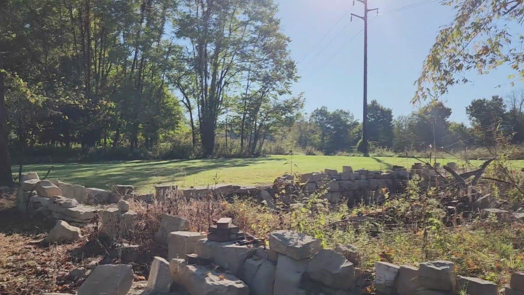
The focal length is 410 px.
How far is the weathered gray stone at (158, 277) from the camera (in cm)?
402.7
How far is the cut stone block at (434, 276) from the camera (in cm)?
295.9
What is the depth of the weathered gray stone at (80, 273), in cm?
485.2
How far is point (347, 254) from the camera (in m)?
3.58
